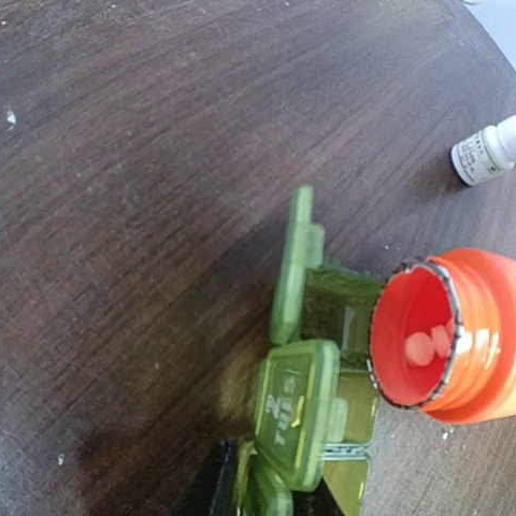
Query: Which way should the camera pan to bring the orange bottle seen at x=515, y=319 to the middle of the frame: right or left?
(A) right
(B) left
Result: (A)
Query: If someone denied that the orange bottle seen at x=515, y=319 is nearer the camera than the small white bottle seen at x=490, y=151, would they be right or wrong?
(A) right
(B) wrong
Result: (B)
